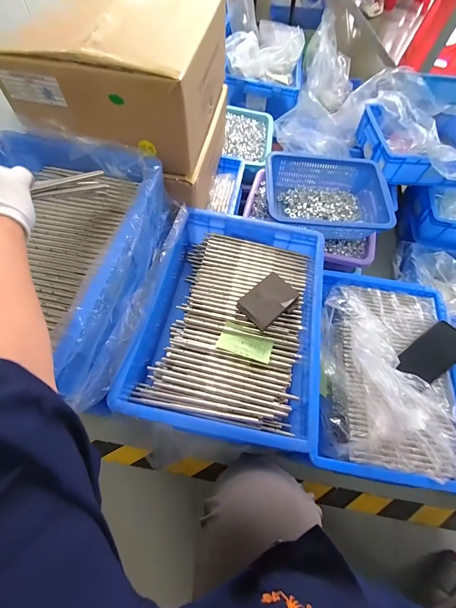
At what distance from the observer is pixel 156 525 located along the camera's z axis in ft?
2.345

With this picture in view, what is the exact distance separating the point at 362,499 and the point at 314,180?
868 millimetres

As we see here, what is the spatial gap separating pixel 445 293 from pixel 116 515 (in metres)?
1.127

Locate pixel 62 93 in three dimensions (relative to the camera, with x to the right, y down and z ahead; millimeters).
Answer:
(-255, -325, 415)

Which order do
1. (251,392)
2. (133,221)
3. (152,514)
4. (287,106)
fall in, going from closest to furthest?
(133,221)
(251,392)
(152,514)
(287,106)

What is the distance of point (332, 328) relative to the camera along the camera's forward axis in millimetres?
559

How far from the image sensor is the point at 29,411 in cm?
16.7

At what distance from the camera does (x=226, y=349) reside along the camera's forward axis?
0.459 m

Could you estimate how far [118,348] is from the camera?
398mm

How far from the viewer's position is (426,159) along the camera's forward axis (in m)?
0.848

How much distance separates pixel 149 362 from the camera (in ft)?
1.629

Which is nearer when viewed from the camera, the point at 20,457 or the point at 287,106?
the point at 20,457

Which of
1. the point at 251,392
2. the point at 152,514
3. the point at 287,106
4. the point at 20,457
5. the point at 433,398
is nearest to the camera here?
the point at 20,457

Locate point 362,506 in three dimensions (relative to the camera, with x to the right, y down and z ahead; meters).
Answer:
(0.343, 0.518, 0.687)

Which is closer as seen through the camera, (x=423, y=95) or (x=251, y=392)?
(x=251, y=392)

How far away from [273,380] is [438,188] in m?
1.067

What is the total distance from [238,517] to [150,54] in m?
0.690

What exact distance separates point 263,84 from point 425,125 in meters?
0.581

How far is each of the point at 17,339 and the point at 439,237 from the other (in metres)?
1.189

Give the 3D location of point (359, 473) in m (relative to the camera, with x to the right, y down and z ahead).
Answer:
(0.221, 0.285, 0.452)

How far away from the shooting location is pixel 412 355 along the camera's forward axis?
0.587 m

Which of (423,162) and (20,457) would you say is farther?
(423,162)

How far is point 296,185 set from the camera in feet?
2.523
